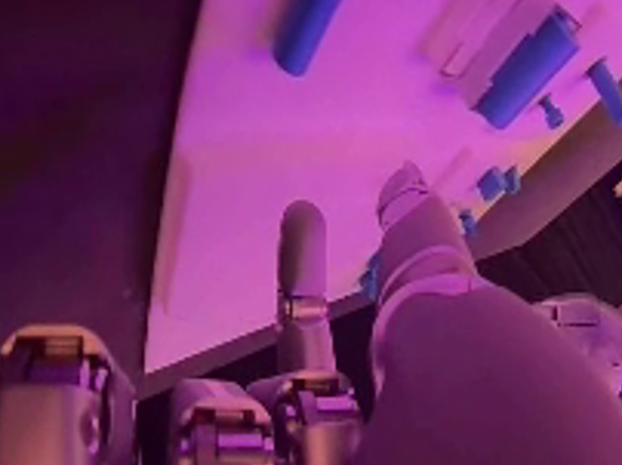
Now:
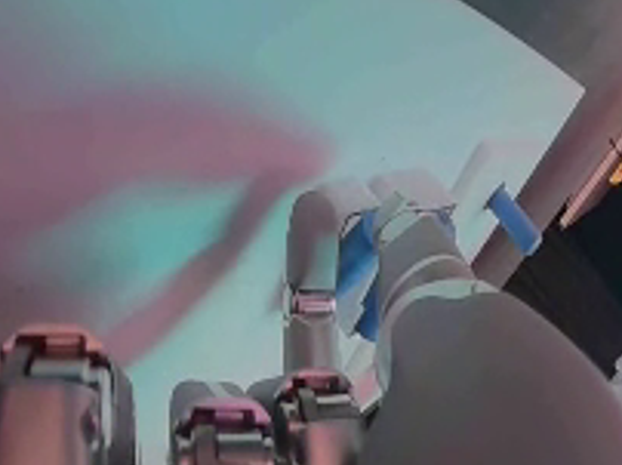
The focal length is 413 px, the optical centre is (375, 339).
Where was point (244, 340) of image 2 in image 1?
[397, 65]
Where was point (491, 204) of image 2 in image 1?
[592, 75]
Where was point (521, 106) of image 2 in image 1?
out of view
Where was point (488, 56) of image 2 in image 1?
out of view
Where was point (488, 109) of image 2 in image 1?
out of view
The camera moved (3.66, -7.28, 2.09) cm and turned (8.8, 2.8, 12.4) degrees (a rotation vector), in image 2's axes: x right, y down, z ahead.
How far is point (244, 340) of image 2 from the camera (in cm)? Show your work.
Same point in image 1: (397, 65)
Lens distortion: too large to triangulate
Estimated depth ≈ 16.7 cm
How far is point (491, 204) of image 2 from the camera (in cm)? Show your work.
Same point in image 1: (592, 75)
Lens distortion: too large to triangulate
Estimated depth ≈ 26.7 cm
